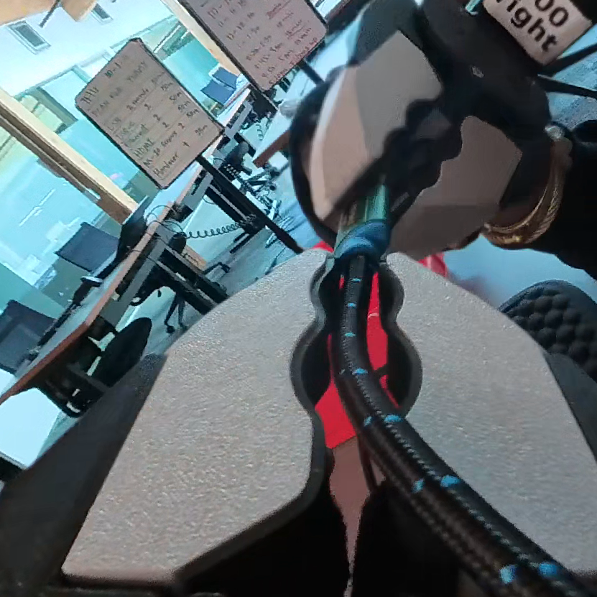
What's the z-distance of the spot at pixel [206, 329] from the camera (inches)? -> The depth is 4.0 in.
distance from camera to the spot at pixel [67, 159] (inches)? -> Approximately 190.1 in.
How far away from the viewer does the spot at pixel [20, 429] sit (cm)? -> It's about 523.7 cm away.
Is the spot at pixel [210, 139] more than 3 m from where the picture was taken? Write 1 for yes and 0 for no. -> 0
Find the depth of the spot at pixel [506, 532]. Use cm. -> It's about 6.4 cm away.
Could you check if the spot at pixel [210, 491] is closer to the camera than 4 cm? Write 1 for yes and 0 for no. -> 0
